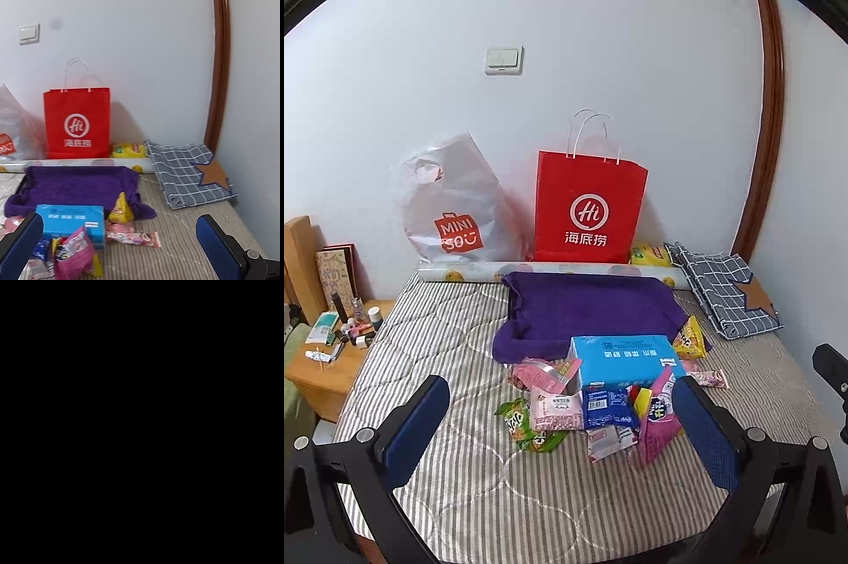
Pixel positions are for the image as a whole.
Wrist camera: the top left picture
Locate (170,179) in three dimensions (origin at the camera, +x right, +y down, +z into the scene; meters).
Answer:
(0.095, 0.117, 0.530)

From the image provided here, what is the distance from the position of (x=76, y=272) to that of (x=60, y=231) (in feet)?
0.30

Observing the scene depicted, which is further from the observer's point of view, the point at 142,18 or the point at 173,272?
the point at 142,18

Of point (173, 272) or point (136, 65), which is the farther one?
point (136, 65)

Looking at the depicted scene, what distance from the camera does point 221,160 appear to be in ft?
2.45

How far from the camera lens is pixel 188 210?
469 mm

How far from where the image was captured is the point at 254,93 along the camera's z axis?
538mm

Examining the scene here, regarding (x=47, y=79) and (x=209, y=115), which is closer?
(x=47, y=79)

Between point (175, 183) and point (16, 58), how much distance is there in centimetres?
76.1

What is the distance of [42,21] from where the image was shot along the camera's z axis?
20.57 inches

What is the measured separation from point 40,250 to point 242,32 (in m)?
0.92

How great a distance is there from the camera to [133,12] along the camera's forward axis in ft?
1.93

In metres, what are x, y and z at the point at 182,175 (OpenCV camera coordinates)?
(0.142, 0.115, 0.576)

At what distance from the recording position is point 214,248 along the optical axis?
7.9 cm

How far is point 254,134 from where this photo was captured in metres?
0.55

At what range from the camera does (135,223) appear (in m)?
0.41

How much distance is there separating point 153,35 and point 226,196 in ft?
2.11
